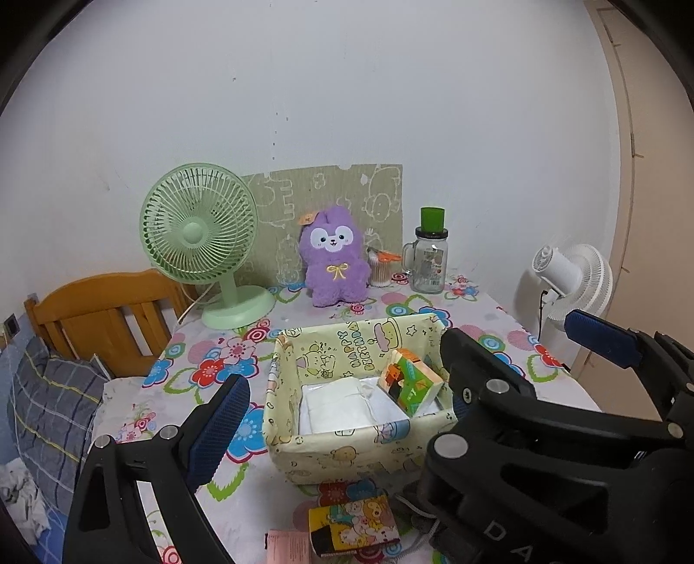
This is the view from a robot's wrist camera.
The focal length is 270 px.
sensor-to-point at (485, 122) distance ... 53.4 cm
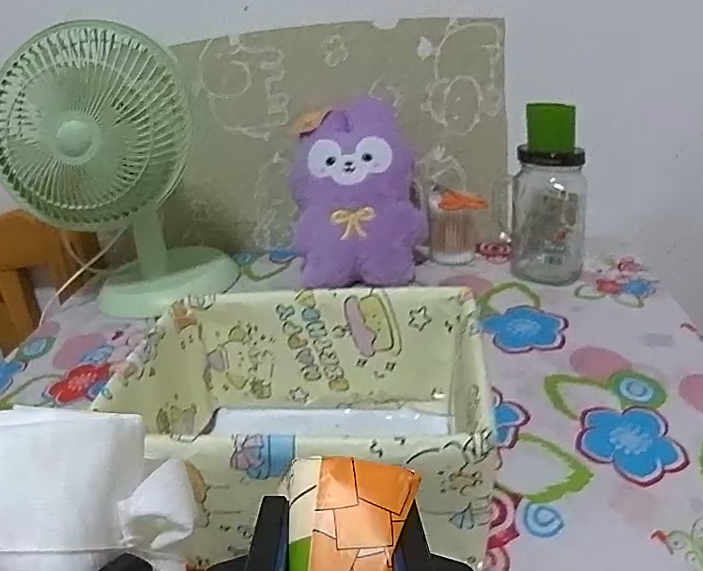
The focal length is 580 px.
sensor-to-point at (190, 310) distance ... 37.8 cm
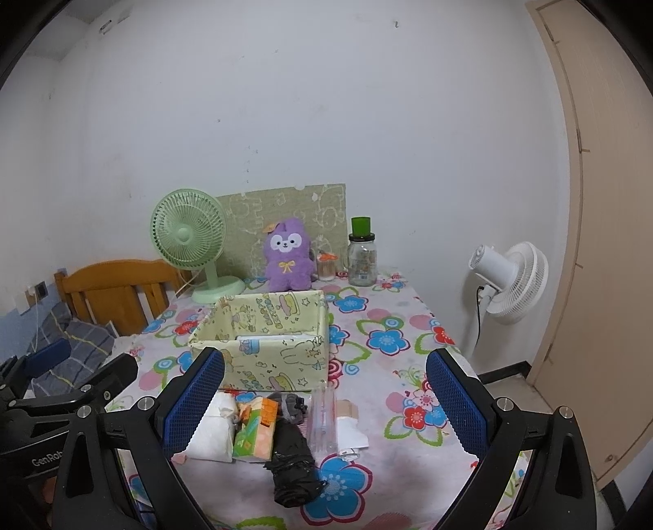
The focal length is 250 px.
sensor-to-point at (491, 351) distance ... 98.6 cm
